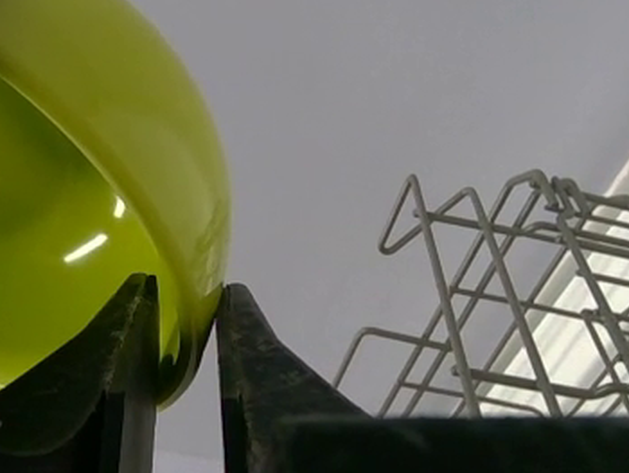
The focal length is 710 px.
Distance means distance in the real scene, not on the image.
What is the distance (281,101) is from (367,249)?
0.602ft

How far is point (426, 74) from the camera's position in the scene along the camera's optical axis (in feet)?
1.86

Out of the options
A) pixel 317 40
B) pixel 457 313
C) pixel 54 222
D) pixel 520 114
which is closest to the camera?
pixel 54 222

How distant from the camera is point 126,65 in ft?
0.36

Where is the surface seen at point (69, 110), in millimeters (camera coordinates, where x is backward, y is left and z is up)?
(-93, 34, 17)

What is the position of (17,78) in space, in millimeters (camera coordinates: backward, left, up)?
(-91, 40, 22)

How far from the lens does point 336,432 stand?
3.5 cm

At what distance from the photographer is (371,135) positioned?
1.979 feet

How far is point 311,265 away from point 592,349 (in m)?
0.26

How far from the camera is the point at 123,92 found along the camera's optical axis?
0.10m

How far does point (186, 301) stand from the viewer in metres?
0.11

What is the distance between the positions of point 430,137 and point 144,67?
20.18 inches

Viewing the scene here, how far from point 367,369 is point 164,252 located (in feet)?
2.34

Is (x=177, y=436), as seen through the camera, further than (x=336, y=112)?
Yes

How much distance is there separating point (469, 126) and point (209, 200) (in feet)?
1.67

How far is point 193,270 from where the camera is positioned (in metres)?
0.11

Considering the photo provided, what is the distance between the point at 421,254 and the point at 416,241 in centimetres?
1.8

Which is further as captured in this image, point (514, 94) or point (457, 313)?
point (457, 313)

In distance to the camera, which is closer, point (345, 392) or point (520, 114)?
point (520, 114)

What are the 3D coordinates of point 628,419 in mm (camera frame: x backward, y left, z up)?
(-38, -16, -9)

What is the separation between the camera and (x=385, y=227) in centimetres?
67.1

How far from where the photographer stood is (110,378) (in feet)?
0.28

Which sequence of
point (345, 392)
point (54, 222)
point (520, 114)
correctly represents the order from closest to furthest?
point (54, 222) < point (520, 114) < point (345, 392)
